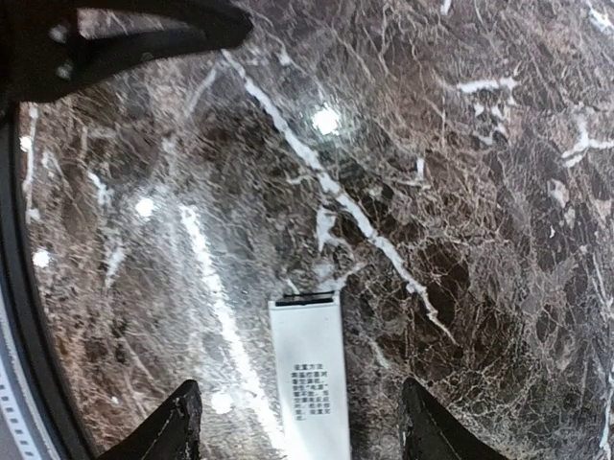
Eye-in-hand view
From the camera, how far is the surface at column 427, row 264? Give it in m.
0.147

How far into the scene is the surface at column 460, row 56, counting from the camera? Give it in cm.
15.1

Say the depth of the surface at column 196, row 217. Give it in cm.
16.7

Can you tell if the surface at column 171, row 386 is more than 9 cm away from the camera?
yes

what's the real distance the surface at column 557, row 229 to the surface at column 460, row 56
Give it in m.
0.109

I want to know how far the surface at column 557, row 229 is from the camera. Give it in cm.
13.7

